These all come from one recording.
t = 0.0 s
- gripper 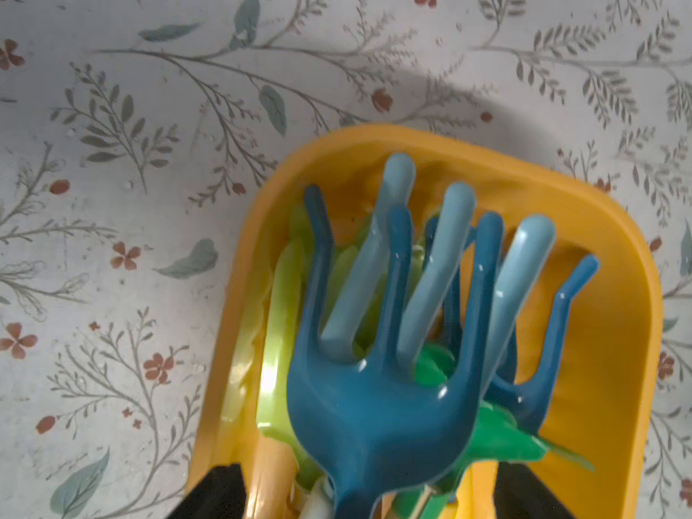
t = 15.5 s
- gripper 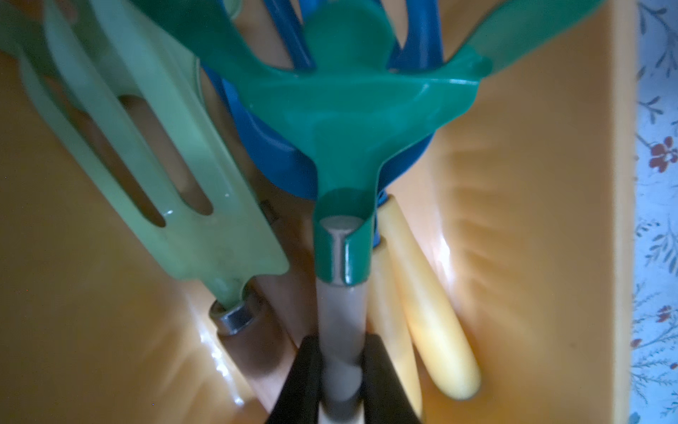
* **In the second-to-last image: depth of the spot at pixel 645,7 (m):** 0.219
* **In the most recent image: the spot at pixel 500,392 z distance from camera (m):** 0.113
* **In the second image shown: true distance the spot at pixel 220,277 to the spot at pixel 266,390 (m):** 0.052
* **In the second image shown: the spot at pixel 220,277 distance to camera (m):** 0.098
